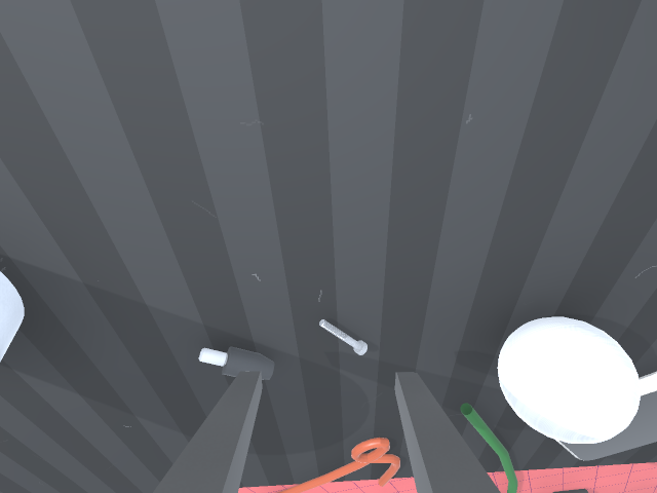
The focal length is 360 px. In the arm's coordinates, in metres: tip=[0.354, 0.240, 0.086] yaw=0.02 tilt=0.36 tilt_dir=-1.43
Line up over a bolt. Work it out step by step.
Bolt: at (357, 344)
Spot straight below the gripper: (326, 324)
Error right in the picture: about 0.013 m
Error up in the picture: about -0.010 m
Picture right, in the arm's axes = (cos(yaw), sin(yaw)) = (cos(0.02), sin(0.02)) = (1.000, 0.020)
Picture up, in the arm's axes = (-sin(yaw), cos(yaw)) = (-0.020, 1.000)
Move = error right * picture right + error up * picture up = 0.013 * (1.000, 0.020) + (-0.010) * (-0.020, 1.000) = (0.013, -0.010) m
New position = tip + move = (0.354, 0.240) + (0.013, -0.010) = (0.367, 0.230) m
Distance to move = sqrt(0.013^2 + (-0.010)^2) = 0.016 m
Lined up to begin with (within 0.02 m)? 0.016 < 0.02, so yes
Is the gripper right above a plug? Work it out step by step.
Plug: at (238, 362)
Spot straight below the gripper: (326, 324)
Error right in the picture: about -0.036 m
Error up in the picture: about -0.012 m
Picture right, in the arm's axes = (cos(yaw), sin(yaw)) = (cos(0.02), sin(0.02)) = (1.000, 0.020)
Picture up, in the arm's axes = (-sin(yaw), cos(yaw)) = (-0.020, 1.000)
Move = error right * picture right + error up * picture up = -0.036 * (1.000, 0.020) + (-0.012) * (-0.020, 1.000) = (-0.036, -0.013) m
New position = tip + move = (0.354, 0.240) + (-0.036, -0.013) = (0.318, 0.227) m
Distance to move = sqrt((-0.036)^2 + (-0.013)^2) = 0.038 m
Lined up (within 0.02 m)? 0.038 >= 0.02, so no
